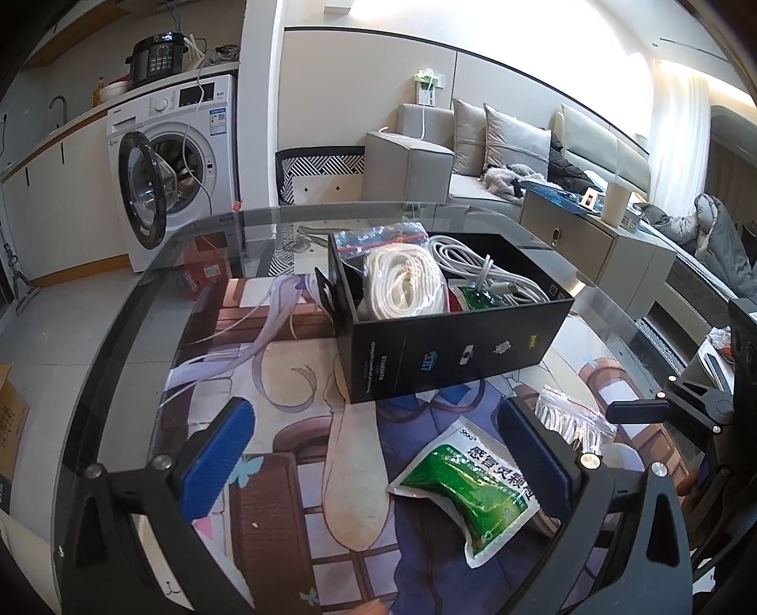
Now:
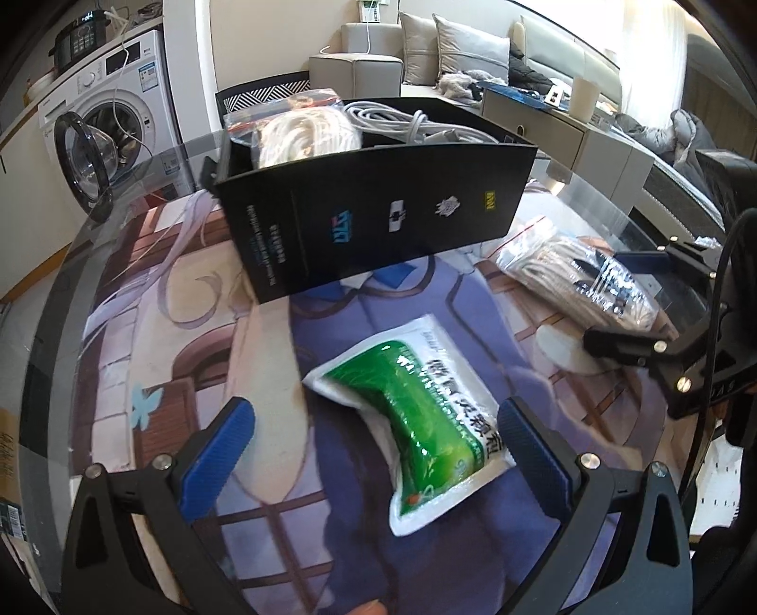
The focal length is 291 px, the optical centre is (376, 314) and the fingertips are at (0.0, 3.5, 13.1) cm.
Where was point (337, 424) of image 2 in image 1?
[412, 502]
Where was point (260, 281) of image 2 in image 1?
[358, 389]
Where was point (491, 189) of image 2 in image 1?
[535, 333]
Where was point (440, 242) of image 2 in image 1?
[491, 370]
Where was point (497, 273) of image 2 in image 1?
[529, 395]
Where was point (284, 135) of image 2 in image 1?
[389, 271]
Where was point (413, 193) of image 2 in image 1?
[481, 339]
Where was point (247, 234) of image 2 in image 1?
[363, 358]
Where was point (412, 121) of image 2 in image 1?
[483, 266]
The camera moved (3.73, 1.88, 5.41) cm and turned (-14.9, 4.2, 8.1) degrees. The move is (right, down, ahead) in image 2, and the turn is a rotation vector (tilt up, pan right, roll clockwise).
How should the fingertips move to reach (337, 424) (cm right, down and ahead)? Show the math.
In image 1: (412, 502)
Lens distortion: too large to triangulate
Estimated depth ≈ 11.4 cm
Right of the camera ≈ -1.7 cm
Down from the camera ≈ 4.5 cm
Offset = (right, down, depth) - fingertips = (-1.7, 4.5, 11.4) - (0.0, 3.5, 13.1) = (-1.7, 1.0, -1.7) cm
Between the fingers? yes
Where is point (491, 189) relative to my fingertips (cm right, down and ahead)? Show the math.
In image 1: (535, 333)
Lens distortion: too large to triangulate
Estimated depth ≈ 15.1 cm
Right of the camera ≈ 6.8 cm
Down from the camera ≈ -7.4 cm
Offset = (right, down, depth) - fingertips = (6.8, -7.4, 15.1) - (0.0, 3.5, 13.1) = (6.8, -10.9, 2.0) cm
Between the fingers? no
